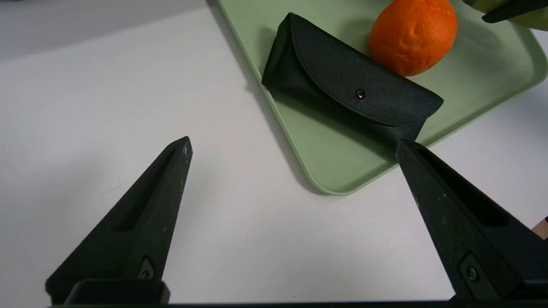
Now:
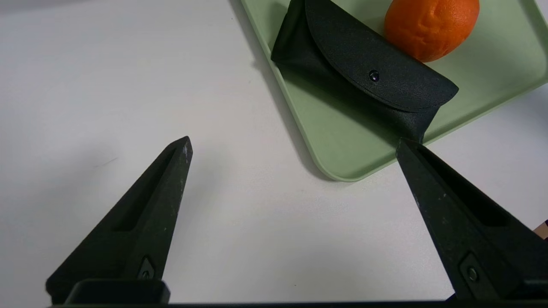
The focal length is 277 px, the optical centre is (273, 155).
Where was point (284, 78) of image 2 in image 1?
[275, 100]
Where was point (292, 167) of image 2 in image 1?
[286, 183]
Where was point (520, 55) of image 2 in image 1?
[506, 62]
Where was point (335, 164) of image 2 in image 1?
[328, 179]
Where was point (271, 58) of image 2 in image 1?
[262, 82]
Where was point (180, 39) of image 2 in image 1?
[176, 69]
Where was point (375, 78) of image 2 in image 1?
[361, 97]
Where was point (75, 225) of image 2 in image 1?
hidden
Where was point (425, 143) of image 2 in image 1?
hidden
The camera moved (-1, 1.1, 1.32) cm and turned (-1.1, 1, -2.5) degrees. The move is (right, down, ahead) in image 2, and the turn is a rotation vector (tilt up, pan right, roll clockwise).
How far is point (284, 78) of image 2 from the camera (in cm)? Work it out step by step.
In image 1: (275, 100)
Lens distortion: small
Without the rotation = (275, 100) rotated by (1.1, -1, 2.5) degrees = (273, 94)
Disparity in y = 94 - 78 = 16 px
Pixels from centre = 94 - 155 = -61 px
Depth = (focal length * move down - pixels from centre * move ahead) / disparity = (277 * 1.1 - (-61) * 1.32) / 16 = (304.7 - (-80.52)) / 16 = 385.22 / 16 = 24.1 cm
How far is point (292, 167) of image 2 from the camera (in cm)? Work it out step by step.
In image 1: (286, 183)
Lens distortion: small
Without the rotation = (286, 183) rotated by (1.1, -1, 2.5) degrees = (280, 178)
Disparity in x = 280 - 292 = -12 px
Pixels from centre = 280 - 273 = 7 px
Depth = (focal length * move right - pixels from centre * move ahead) / disparity = (277 * (-1) - 7 * 1.32) / (-12) = (-277 - 9.24) / (-12) = -286.24 / (-12) = 23.9 cm
